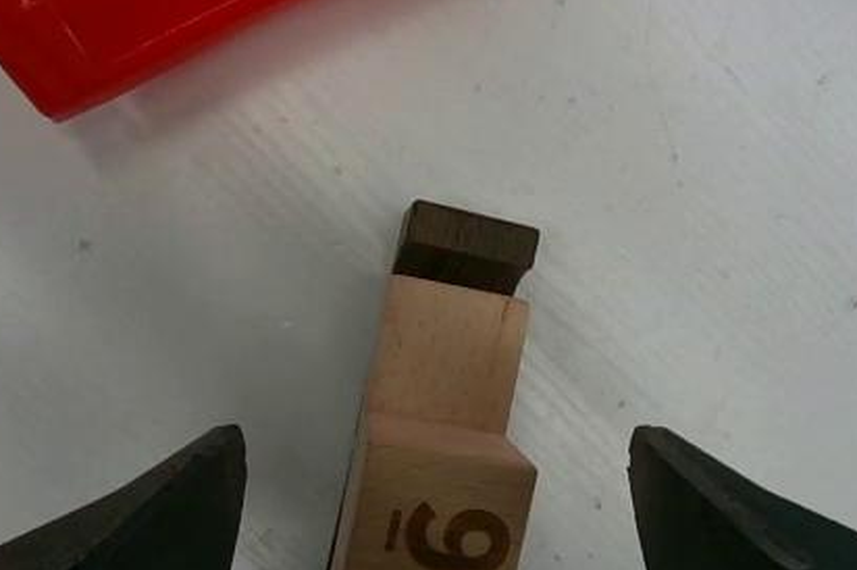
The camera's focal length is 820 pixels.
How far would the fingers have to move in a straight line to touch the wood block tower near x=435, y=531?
~2.0 centimetres
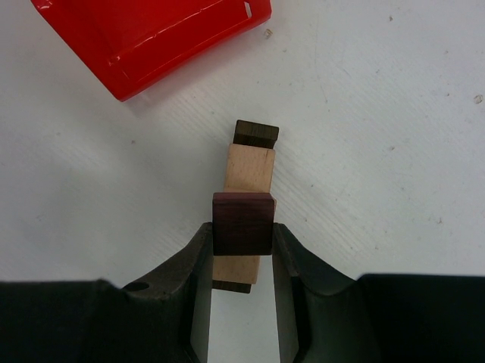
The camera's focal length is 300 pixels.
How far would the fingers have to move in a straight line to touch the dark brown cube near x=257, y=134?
~7.3 centimetres
